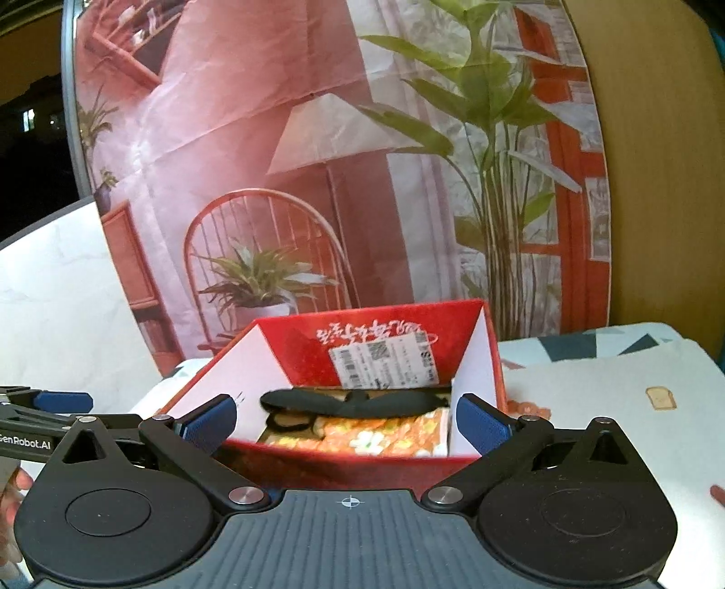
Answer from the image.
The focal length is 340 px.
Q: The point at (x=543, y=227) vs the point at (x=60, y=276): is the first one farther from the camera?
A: No
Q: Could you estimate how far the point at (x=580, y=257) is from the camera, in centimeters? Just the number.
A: 52
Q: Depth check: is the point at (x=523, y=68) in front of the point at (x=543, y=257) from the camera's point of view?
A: Yes
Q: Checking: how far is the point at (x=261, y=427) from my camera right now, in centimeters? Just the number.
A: 44
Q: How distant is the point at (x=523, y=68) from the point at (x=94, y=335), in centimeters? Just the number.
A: 151
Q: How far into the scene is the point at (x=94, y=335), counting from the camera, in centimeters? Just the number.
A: 102
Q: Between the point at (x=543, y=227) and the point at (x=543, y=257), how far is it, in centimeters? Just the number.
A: 6
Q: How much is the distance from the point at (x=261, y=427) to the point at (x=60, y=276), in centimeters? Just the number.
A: 111
